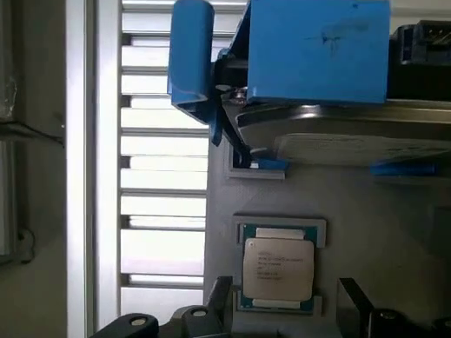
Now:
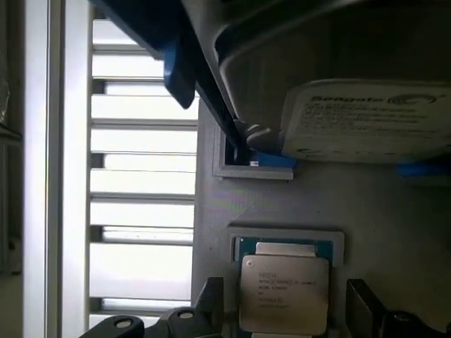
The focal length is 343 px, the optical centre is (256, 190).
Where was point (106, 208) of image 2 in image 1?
[134, 200]
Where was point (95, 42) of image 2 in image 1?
[123, 64]
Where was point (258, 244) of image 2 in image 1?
[258, 229]
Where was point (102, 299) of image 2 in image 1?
[129, 275]
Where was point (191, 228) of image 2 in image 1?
[204, 216]
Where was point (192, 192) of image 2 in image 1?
[204, 187]
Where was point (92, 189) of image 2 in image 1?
[122, 186]
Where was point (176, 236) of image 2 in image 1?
[192, 223]
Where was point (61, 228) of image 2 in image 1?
[96, 218]
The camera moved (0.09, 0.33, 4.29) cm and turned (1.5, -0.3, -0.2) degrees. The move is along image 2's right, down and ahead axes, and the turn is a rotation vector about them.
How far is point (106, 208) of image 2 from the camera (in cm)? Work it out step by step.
In image 1: (134, 200)
Lens distortion: small
Corrected for the turn = (134, 200) rotated by (-1.5, 0.3, 0.2) degrees = (136, 209)
Shift in x = 136 - 106 = 30 px
Pixels from centre = 136 - 256 = -120 px
Depth = (focal length * move right - pixels from centre * move ahead) / shift = (343 * 0.09 - (-120) * 4.29) / 30 = (30.87 - (-514.8)) / 30 = 545.67 / 30 = 18.2 cm
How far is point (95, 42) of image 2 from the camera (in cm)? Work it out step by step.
In image 1: (123, 64)
Lens distortion: small
Corrected for the turn = (123, 64) rotated by (-1.5, 0.3, 0.2) degrees = (127, 74)
Shift in x = 127 - 95 = 32 px
Pixels from centre = 127 - 256 = -129 px
Depth = (focal length * move right - pixels from centre * move ahead) / shift = (343 * 0.09 - (-129) * 4.29) / 32 = (30.87 - (-553.41)) / 32 = 584.28 / 32 = 18.3 cm
